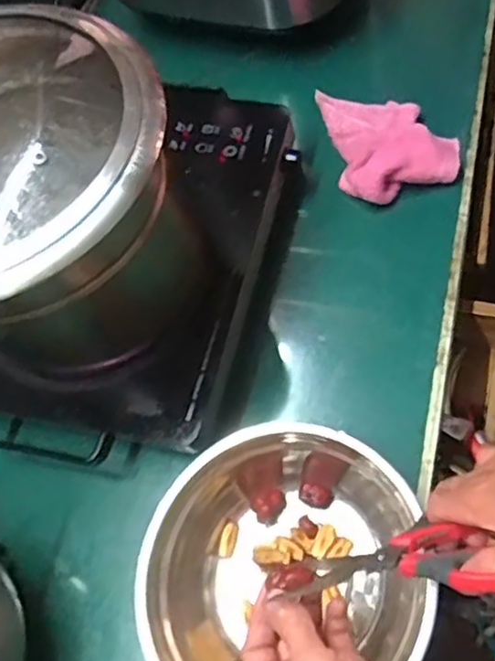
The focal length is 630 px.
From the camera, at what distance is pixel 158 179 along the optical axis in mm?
526

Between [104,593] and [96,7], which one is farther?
[96,7]

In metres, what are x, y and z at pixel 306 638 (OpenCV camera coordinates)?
(0.041, 0.196, 0.425)

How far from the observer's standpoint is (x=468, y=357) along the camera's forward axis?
2.644 feet

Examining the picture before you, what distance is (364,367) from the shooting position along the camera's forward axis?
25.15 inches

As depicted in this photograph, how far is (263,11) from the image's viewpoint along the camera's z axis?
801mm

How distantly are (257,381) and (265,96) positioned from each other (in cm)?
48.3

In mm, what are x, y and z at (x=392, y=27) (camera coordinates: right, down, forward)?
(265, -555, 1088)

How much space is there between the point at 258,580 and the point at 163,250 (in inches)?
12.27

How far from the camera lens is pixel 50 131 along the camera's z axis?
1.908ft

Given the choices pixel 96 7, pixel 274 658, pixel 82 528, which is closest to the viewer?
pixel 274 658

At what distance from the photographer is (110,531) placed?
654 mm

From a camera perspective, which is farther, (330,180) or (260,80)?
(260,80)

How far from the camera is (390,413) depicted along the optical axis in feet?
2.02

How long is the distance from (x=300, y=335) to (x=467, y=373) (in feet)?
0.85

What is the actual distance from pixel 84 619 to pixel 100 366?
0.23 m

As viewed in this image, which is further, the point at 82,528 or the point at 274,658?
the point at 82,528

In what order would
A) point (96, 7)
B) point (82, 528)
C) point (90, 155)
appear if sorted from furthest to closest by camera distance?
1. point (96, 7)
2. point (82, 528)
3. point (90, 155)

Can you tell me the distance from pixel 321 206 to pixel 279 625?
480mm

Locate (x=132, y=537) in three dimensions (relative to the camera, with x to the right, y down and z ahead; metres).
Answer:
(-0.102, 0.190, 0.637)

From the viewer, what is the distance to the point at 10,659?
580 mm

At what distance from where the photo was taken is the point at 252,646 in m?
0.46

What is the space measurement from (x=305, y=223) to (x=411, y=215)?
0.421ft
